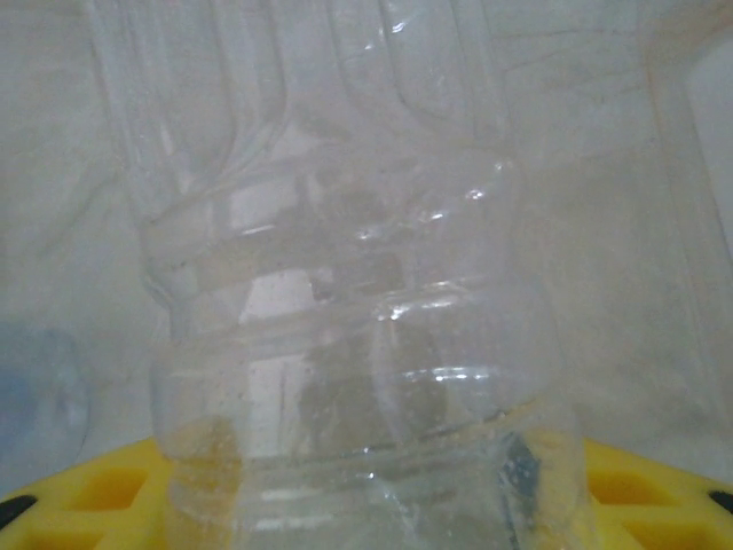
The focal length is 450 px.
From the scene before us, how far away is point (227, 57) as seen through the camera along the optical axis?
132 mm

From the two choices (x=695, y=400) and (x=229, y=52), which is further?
(x=229, y=52)

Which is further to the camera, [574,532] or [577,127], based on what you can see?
[577,127]

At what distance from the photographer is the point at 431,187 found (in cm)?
11.2

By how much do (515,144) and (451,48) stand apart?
0.031m

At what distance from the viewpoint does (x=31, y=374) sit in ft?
0.449

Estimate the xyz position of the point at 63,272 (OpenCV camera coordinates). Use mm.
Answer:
(-92, -1, 138)

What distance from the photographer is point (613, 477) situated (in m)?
0.069

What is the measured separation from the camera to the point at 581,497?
6.1 cm

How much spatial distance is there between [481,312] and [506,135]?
0.144ft

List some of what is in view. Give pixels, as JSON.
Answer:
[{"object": "clear bottle", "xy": [345, 344]}]

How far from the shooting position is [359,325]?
0.112 meters

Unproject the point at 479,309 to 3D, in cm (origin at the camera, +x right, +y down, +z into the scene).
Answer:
(2.8, 0.8, 10.7)

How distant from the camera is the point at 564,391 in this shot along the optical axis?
0.102m

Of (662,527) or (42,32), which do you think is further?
(42,32)

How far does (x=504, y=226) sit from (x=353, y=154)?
0.140ft

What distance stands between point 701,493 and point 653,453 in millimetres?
42

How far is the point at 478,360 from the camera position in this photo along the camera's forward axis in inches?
4.17
